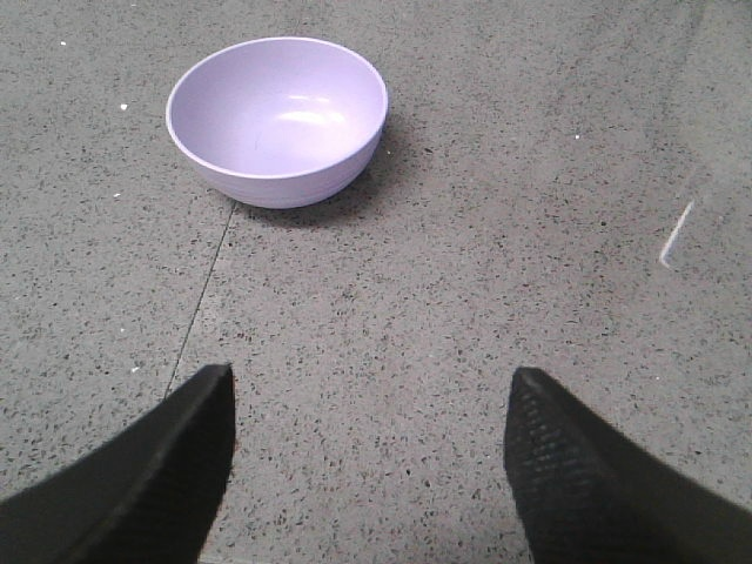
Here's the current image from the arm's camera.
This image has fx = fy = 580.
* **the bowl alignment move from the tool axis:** Left by 7 cm, up by 2 cm
